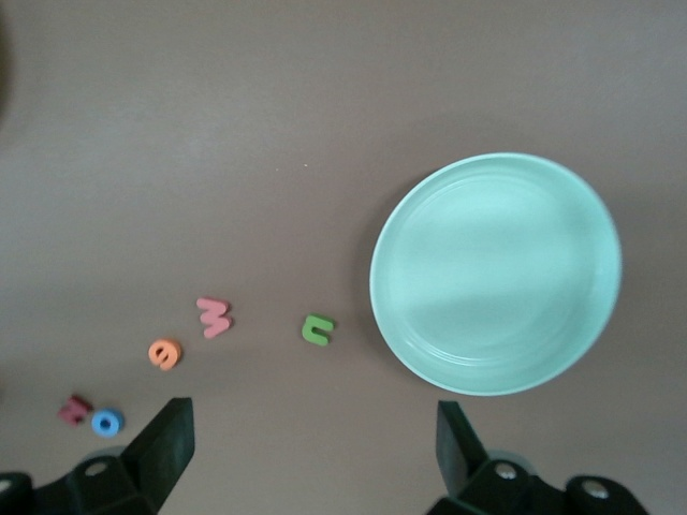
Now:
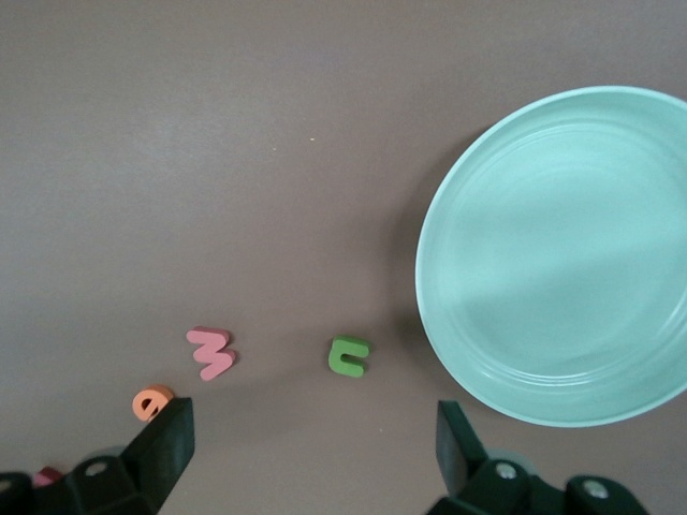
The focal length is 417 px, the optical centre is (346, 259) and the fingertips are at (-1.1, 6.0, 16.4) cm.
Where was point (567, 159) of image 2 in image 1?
[489, 200]
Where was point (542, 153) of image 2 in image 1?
[471, 194]
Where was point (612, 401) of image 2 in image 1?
[510, 378]
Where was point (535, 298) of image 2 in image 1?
[459, 300]
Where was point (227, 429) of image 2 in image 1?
[220, 377]
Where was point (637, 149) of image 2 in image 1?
[539, 198]
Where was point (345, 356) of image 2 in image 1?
[315, 329]
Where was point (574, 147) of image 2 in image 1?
[495, 192]
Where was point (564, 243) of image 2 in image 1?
[483, 261]
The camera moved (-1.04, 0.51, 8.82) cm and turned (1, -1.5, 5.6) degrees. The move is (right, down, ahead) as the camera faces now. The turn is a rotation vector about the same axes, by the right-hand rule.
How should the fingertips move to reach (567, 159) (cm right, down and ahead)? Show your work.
Same point in image 1: (489, 200)
Lens distortion: small
Without the rotation = (489, 200) rotated by (-1, 1.5, -5.6) degrees = (495, 193)
Shift in x = 495 - 567 = -72 px
Pixels from centre = 495 - 346 = 149 px
Depth = (focal length × move right - pixels from centre × move ahead) / shift = (417 × (-1.04) - 149 × 8.82) / (-72) = (-433.68 - 1314.18) / (-72) = -1747.86 / (-72) = 24.3 cm
Right of the camera ≈ 13.1 cm
Down from the camera ≈ -5.9 cm
Offset = (right, down, depth) - fingertips = (13.1, -5.9, 24.3) - (-1.1, 6.0, 16.4) = (14.2, -11.9, 7.9) cm
Between the fingers? no
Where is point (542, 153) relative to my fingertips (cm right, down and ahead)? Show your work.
Same point in image 1: (471, 194)
Lens distortion: small
Without the rotation = (471, 194) rotated by (-1, 1.5, -5.6) degrees = (476, 188)
Shift in x = 476 - 542 = -66 px
Pixels from centre = 476 - 346 = 130 px
Depth = (focal length × move right - pixels from centre × move ahead) / shift = (417 × (-1.04) - 130 × 8.82) / (-66) = (-433.68 - 1146.6) / (-66) = -1580.28 / (-66) = 23.9 cm
Right of the camera ≈ 11.4 cm
Down from the camera ≈ -6.1 cm
Offset = (right, down, depth) - fingertips = (11.4, -6.1, 23.9) - (-1.1, 6.0, 16.4) = (12.5, -12.1, 7.5) cm
Between the fingers? no
